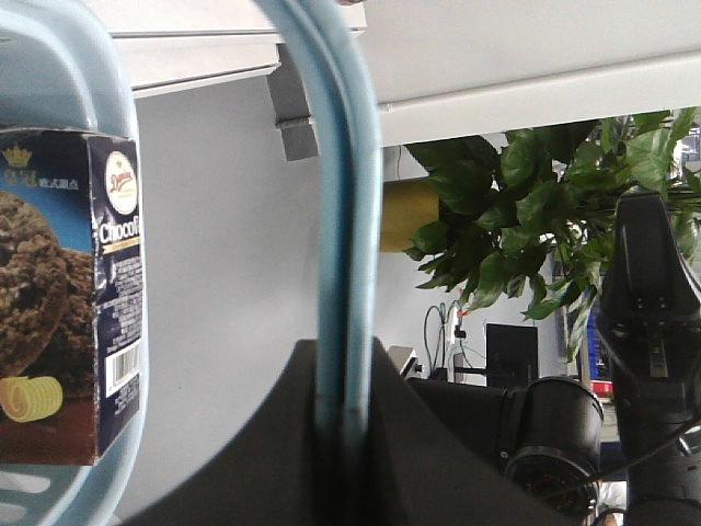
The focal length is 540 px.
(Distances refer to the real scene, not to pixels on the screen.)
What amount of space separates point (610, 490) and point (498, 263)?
1.338 metres

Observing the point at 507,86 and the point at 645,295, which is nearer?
the point at 645,295

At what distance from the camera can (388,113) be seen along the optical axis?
154.6 cm

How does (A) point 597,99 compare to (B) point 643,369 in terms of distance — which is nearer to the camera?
(B) point 643,369

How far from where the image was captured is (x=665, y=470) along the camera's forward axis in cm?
36.4

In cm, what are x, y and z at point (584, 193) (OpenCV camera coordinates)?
(72.9, -14.9, 161.1)

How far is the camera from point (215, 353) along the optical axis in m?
1.324

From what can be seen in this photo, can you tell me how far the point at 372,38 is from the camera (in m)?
1.481

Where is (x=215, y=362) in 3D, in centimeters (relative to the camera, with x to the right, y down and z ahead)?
(-29.8, 28.9, 132.1)

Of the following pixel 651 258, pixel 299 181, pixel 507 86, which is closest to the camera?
pixel 651 258

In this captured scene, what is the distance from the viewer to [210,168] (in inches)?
54.24

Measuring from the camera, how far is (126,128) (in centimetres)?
23.7

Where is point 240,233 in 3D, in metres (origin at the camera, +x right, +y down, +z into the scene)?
(-0.261, -0.026, 1.448)

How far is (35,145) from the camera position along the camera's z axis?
0.675 feet

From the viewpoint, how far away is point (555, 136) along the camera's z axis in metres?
1.643

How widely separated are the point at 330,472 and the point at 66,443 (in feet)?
0.561

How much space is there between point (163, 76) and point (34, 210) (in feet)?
3.006

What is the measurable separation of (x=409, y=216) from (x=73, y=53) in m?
1.743

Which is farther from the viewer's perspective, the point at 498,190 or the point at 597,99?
the point at 498,190

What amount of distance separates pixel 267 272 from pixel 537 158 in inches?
33.32

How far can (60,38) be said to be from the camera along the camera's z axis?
0.705 ft

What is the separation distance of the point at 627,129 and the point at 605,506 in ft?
4.597

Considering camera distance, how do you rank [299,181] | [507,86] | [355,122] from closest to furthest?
[355,122] < [507,86] < [299,181]
